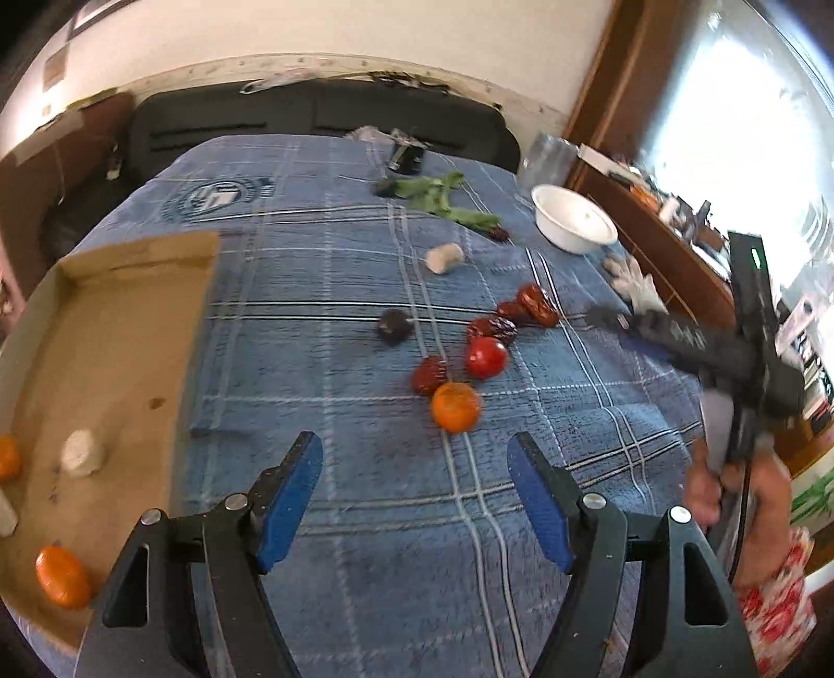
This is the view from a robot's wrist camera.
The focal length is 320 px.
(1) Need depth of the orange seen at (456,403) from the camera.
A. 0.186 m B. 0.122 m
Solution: A
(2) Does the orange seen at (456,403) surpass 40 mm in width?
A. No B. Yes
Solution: A
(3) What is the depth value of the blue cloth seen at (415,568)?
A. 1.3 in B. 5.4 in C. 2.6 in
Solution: B
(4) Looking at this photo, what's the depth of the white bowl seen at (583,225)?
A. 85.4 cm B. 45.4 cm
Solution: B
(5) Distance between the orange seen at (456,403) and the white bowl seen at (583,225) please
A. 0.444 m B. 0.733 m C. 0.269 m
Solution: A
